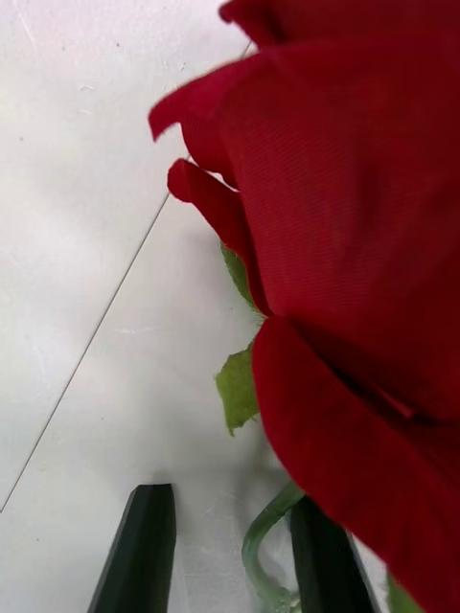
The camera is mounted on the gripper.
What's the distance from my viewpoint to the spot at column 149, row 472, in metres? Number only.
0.097
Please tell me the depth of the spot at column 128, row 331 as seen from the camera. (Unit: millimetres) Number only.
92
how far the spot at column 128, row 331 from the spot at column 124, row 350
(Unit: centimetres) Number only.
0.5
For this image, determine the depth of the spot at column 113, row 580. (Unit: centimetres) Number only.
6.7
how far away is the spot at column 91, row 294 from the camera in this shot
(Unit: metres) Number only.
0.090
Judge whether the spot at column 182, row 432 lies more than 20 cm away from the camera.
No
